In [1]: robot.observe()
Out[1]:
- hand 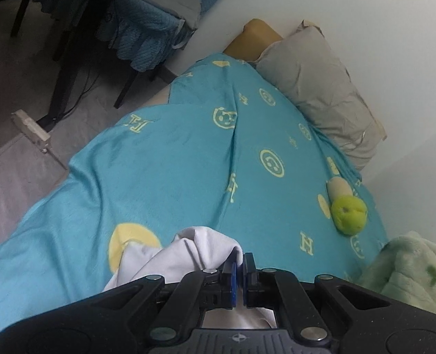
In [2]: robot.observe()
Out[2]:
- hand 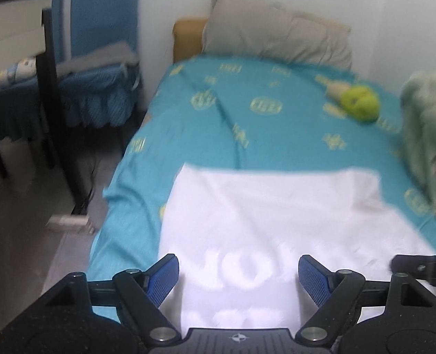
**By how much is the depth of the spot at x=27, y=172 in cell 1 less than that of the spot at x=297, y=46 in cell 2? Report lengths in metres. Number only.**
0.395

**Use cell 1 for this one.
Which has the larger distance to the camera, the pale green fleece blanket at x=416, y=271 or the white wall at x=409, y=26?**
white wall

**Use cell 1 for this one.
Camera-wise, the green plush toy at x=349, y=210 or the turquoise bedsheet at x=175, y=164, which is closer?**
turquoise bedsheet

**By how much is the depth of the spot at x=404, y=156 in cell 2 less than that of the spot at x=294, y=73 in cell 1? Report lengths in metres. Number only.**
0.476

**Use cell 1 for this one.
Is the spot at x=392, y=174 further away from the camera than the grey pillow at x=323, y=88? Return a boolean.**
true

